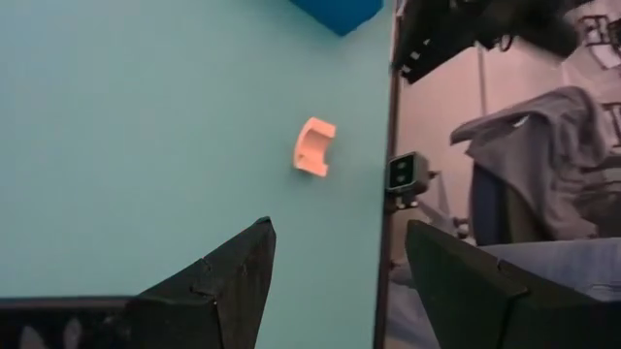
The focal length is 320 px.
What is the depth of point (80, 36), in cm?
26.2
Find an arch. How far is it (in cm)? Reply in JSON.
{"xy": [314, 146], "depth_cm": 33.8}
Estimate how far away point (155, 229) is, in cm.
25.4
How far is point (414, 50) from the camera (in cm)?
25.0
